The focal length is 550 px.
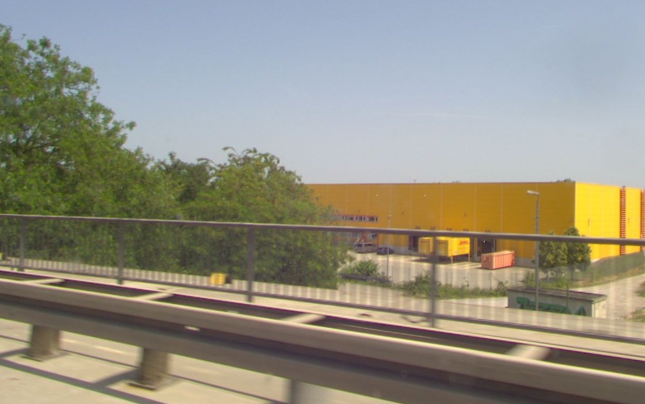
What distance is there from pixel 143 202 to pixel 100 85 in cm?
541

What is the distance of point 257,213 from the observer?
102 feet

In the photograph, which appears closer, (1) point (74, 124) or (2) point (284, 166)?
(1) point (74, 124)

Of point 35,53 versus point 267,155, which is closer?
point 35,53

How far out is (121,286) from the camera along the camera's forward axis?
8.40 m

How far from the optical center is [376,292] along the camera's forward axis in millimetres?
59277

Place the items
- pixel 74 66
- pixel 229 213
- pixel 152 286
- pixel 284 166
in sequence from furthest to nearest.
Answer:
pixel 284 166, pixel 229 213, pixel 74 66, pixel 152 286

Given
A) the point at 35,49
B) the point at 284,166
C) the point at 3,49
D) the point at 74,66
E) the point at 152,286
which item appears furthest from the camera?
the point at 284,166

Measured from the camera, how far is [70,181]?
21974 millimetres

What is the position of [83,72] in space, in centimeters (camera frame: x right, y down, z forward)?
(-1009, -527, 2362)

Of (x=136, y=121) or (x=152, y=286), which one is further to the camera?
(x=136, y=121)

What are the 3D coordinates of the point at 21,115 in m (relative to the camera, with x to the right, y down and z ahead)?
(-10.95, -3.04, 20.56)

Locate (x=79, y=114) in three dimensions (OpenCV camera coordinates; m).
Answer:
(-9.90, -3.43, 22.91)

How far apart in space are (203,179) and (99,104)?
11.2 metres

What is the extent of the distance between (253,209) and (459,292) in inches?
1254

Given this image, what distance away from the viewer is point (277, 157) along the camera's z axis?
4005 cm

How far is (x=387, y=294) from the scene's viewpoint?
58142 mm

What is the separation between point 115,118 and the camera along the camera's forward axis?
2532 centimetres

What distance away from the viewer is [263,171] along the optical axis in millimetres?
35497

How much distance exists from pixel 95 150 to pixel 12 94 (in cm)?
360

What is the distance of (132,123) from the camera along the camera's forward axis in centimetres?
2573

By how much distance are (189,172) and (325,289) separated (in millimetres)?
10748

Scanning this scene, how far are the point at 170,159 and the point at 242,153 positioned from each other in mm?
6750
